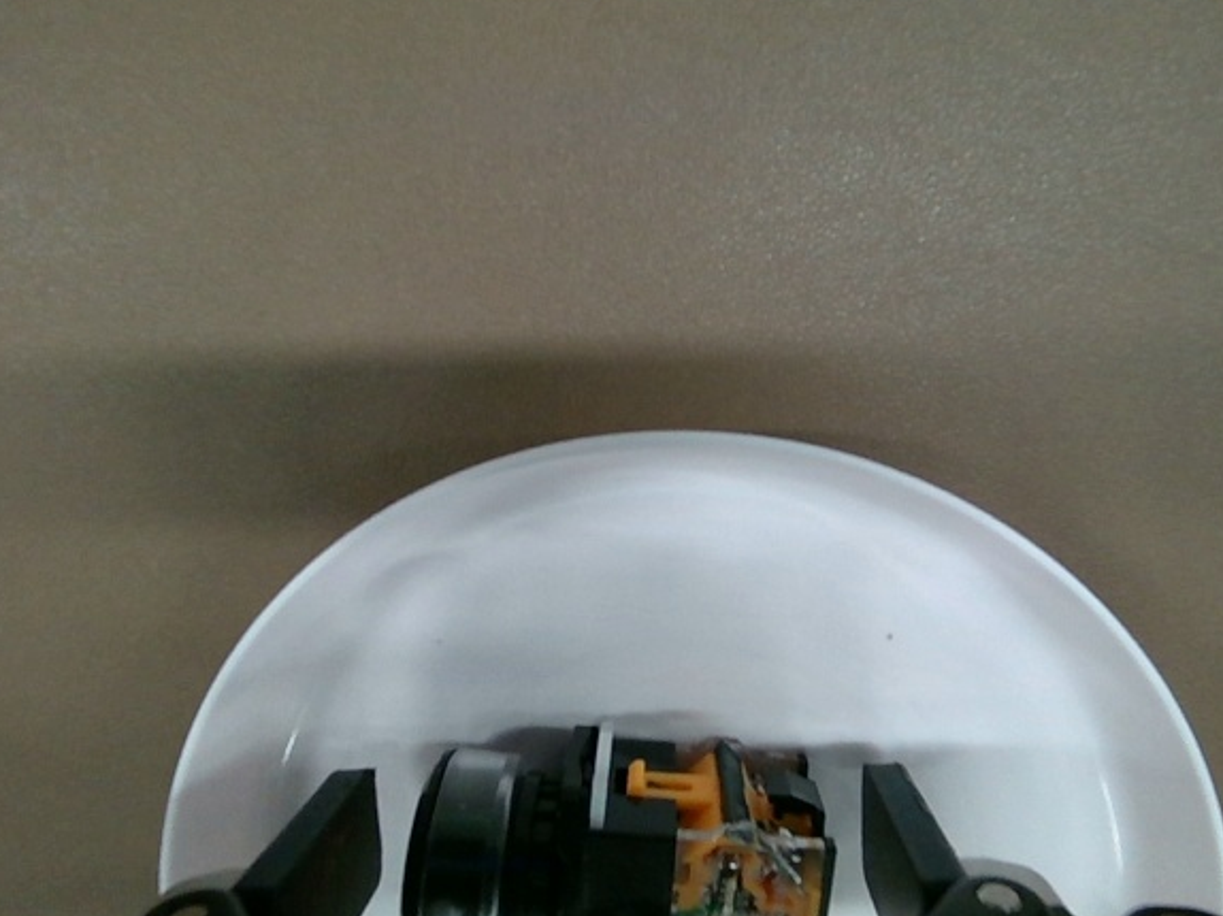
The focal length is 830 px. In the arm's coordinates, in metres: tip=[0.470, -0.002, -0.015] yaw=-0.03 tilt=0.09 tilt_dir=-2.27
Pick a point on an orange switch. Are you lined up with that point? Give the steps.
Orange switch: pixel (629, 874)
Where the gripper would land: (619, 782)
Gap right in the image ~ 0.005 m
Gap up in the image ~ 0.005 m (as if seen from straight overhead; perspective puts the point's pixel below the landing spot)
Image right, in the arm's axes = (cos(yaw), sin(yaw)) = (cos(-0.03), sin(-0.03)) = (1.000, -0.030)
Image up, in the arm's axes = (-sin(yaw), cos(yaw)) = (0.030, 1.000)
Move = gap right * image right + gap up * image up = 0.005 * (1.000, -0.030) + 0.005 * (0.030, 1.000) = (0.005, 0.005) m
Target = tip + move = (0.470, -0.002) + (0.005, 0.005) = (0.475, 0.003) m
Distance to move = sqrt(0.005**2 + 0.005**2) = 0.007 m
Lined up (within 0.02 m)? 0.007 < 0.02, so yes
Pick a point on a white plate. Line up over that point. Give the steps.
White plate: pixel (691, 586)
Where the gripper would land: (619, 782)
Gap right in the image ~ 0.015 m
Gap up in the image ~ 0.043 m
Image right, in the arm's axes = (cos(yaw), sin(yaw)) = (cos(-0.03), sin(-0.03)) = (1.000, -0.030)
Image up, in the arm's axes = (-sin(yaw), cos(yaw)) = (0.030, 1.000)
Move = gap right * image right + gap up * image up = 0.015 * (1.000, -0.030) + 0.043 * (0.030, 1.000) = (0.016, 0.043) m
Target = tip + move = (0.470, -0.002) + (0.016, 0.043) = (0.486, 0.041) m
Distance to move = sqrt(0.016**2 + 0.043**2) = 0.046 m
Lined up before moving (within 0.02 m)? 0.046 >= 0.02, so no
